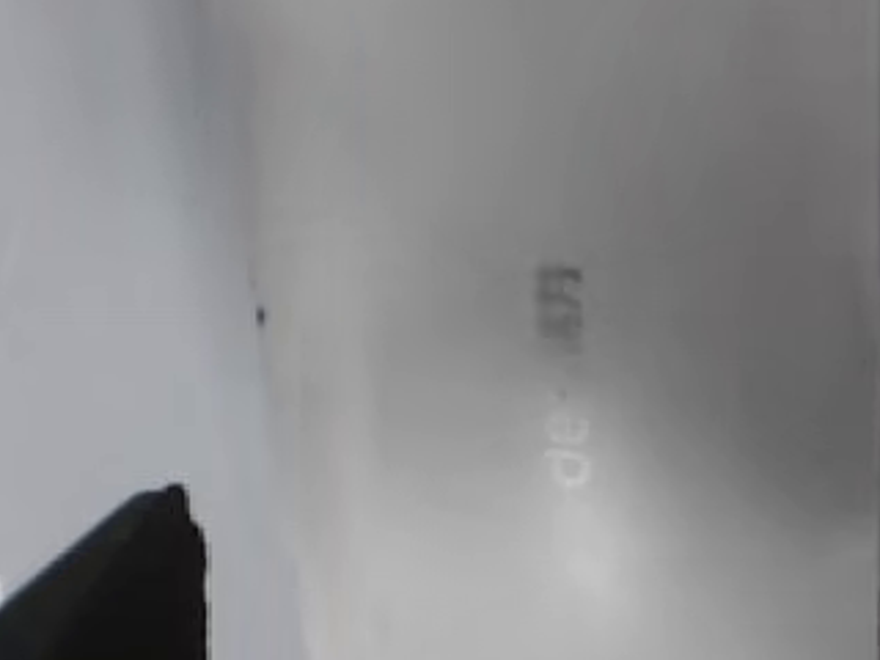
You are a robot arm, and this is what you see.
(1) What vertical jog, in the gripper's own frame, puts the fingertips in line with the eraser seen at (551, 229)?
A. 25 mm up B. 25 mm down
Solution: A
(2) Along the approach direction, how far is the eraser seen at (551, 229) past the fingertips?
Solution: 19 mm
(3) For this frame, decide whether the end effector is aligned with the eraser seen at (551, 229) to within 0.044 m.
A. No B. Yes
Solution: B
